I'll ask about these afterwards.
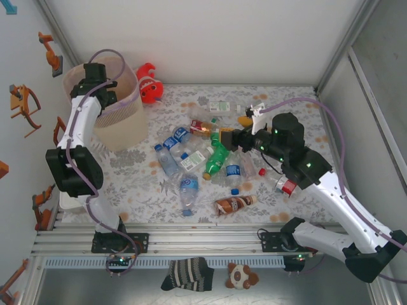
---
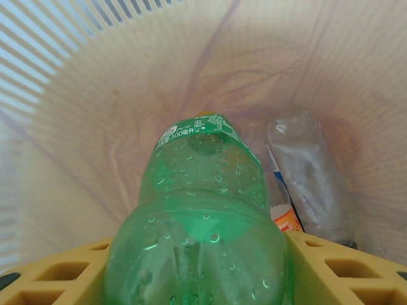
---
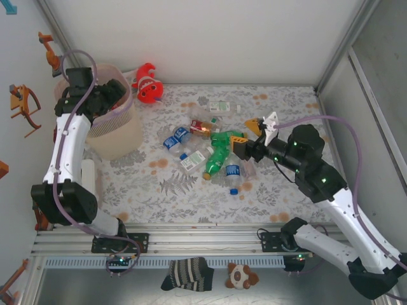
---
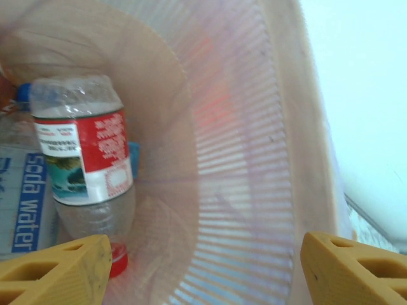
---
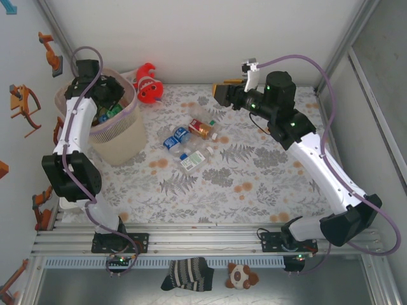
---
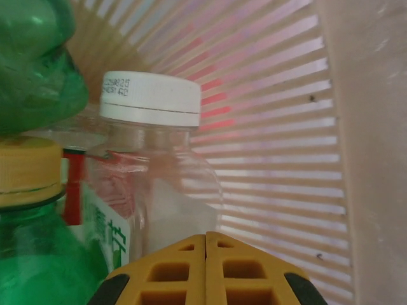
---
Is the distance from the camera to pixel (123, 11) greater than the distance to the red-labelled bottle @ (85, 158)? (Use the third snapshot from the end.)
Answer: Yes.
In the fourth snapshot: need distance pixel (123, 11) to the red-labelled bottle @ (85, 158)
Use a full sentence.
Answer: The red-labelled bottle @ (85, 158) lies at a distance from pixel (123, 11) of about 123 millimeters.
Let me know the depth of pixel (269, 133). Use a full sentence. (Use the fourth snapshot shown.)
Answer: The estimated depth of pixel (269, 133) from the camera is 156 millimeters.
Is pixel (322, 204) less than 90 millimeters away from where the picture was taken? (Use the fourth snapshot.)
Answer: No.
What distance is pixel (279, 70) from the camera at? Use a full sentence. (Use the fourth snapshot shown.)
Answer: Pixel (279, 70) appears at a camera distance of 151 millimeters.
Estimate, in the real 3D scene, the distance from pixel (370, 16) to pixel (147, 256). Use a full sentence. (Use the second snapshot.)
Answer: The vector from pixel (370, 16) to pixel (147, 256) has a length of 150 millimeters.
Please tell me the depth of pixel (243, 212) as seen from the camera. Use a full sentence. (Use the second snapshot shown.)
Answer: Pixel (243, 212) sits 74 millimeters from the camera.
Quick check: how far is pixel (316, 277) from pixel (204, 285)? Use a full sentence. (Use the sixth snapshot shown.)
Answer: The direct distance between pixel (316, 277) and pixel (204, 285) works out to 57 millimeters.
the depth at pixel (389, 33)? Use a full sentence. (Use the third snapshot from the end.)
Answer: Along the camera's viewing axis, pixel (389, 33) is 360 millimeters out.
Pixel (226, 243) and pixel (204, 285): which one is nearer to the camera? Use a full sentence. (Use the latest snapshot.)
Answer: Of pixel (226, 243) and pixel (204, 285), the lower depth value goes to pixel (204, 285).
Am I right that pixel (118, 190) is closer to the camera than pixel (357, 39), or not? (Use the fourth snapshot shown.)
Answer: Yes.
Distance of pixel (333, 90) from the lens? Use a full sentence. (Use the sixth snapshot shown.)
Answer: From the lens, pixel (333, 90) is about 78 millimeters away.
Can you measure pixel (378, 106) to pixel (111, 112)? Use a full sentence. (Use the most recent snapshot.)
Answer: The actual distance between pixel (378, 106) and pixel (111, 112) is close to 85 millimeters.
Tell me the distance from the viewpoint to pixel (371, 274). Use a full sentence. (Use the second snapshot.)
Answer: Seen from the camera, pixel (371, 274) lies at a depth of 63 millimeters.
